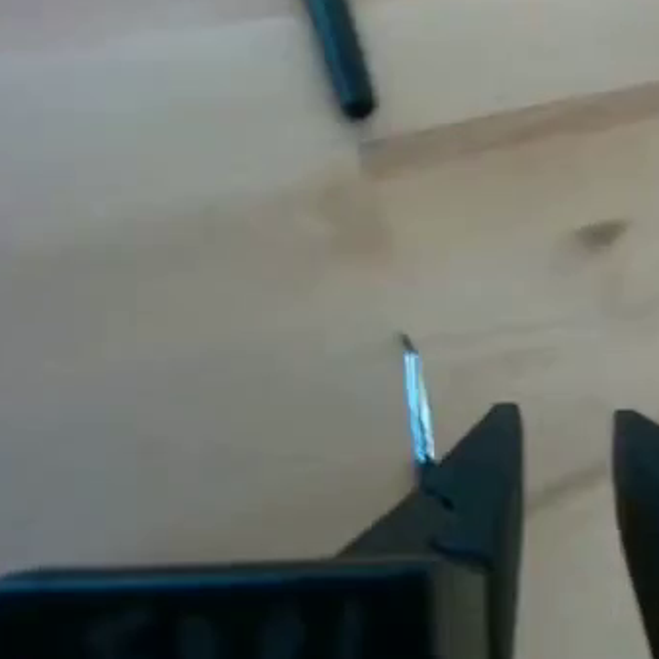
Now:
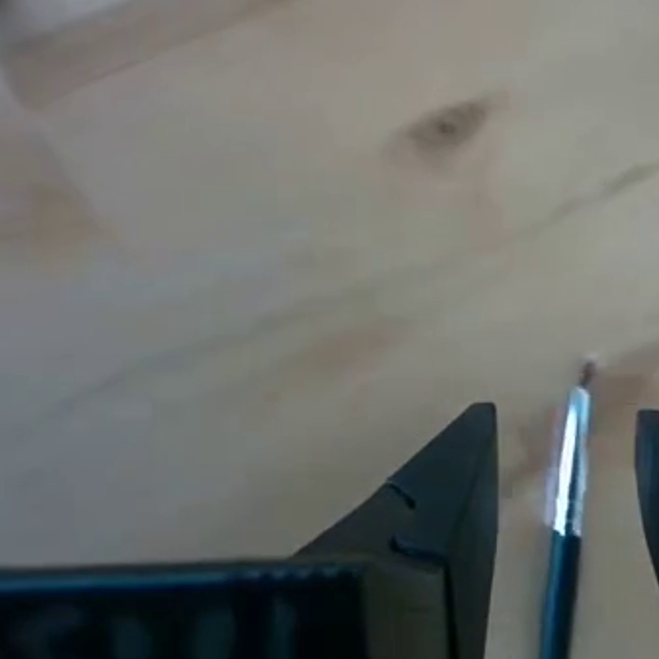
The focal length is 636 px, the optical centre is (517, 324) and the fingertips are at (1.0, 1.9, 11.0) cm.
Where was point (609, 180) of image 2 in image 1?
out of view
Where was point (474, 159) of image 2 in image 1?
[612, 257]
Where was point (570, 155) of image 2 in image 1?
out of view
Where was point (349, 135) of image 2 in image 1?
[539, 229]
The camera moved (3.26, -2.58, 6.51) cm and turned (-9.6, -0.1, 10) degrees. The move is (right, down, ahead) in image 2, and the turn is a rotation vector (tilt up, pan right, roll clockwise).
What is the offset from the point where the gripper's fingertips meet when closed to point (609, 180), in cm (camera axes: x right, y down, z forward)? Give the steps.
Match in image 1: out of view, so can't triangulate
Depth ≈ 14.0 cm
Right of the camera = (x - centre x) × depth / focal length = (609 - 517) × 14.0 / 636 = 2.0 cm
Down from the camera = (y - centre y) × depth / focal length = (180 - 324) × 14.0 / 636 = -3.2 cm
Offset = (right, down, depth) - fingertips = (2.0, -3.2, 14.0) - (1.0, 1.9, 11.0) = (1.0, -5.1, 3.0) cm
Would the fingertips close on that exact spot? no
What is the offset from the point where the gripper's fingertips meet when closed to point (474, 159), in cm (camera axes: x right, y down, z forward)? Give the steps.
Match in image 1: (612, 257)
Lens distortion: small
Without the rotation = (612, 257) rotated by (9.6, 0.1, -10) degrees = (593, 130)
Shift in x = 593 - 474 = 119 px
Pixels from centre = 593 - 517 = 76 px
Depth = (focal length × move right - pixels from centre × move ahead) / shift = (636 × 3.26 - 76 × 6.51) / 119 = (2073.36 - 494.76) / 119 = 1578.6 / 119 = 13.3 cm
Right of the camera = (x - centre x) × depth / focal length = (474 - 517) × 13.3 / 636 = -0.9 cm
Down from the camera = (y - centre y) × depth / focal length = (159 - 324) × 13.3 / 636 = -3.5 cm
Offset = (right, down, depth) - fingertips = (-0.9, -3.5, 13.3) - (1.0, 1.9, 11.0) = (-1.9, -5.4, 2.3) cm
Would the fingertips close on that exact spot? no
